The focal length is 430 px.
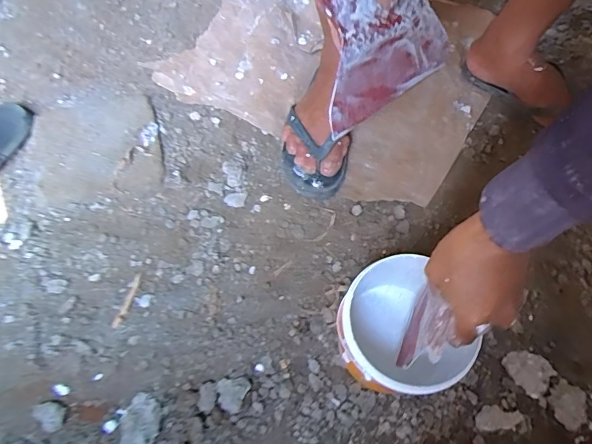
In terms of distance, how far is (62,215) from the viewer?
0.657 metres

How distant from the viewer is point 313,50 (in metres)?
0.805

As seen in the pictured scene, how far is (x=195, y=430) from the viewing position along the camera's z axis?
1.824 ft

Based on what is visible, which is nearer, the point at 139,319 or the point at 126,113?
the point at 139,319

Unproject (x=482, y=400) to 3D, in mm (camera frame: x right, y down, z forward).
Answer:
(256, 246, 584)

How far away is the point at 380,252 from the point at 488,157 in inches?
10.75

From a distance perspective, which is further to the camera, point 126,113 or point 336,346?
point 126,113

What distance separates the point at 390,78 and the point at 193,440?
501mm

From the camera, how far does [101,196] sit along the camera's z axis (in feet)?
2.181

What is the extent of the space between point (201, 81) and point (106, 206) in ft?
0.935

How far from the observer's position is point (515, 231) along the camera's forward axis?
1.017 feet

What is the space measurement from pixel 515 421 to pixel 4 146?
853 millimetres

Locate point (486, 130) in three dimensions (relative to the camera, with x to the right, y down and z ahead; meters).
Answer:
(0.342, -0.165, 0.766)

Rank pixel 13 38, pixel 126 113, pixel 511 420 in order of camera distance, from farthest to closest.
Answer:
pixel 13 38 > pixel 126 113 > pixel 511 420

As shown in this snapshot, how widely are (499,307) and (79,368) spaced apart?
52.8 cm

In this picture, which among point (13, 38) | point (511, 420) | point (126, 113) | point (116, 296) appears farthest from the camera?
point (13, 38)

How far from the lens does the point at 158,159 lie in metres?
0.690

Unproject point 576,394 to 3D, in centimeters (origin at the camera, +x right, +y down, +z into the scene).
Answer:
(37.9, 23.3, 57.5)

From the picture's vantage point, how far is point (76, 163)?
67.6 cm

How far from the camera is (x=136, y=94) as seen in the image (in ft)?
2.443

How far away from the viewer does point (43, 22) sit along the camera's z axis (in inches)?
32.30

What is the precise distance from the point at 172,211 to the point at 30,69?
1.295 feet

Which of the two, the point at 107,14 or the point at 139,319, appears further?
the point at 107,14
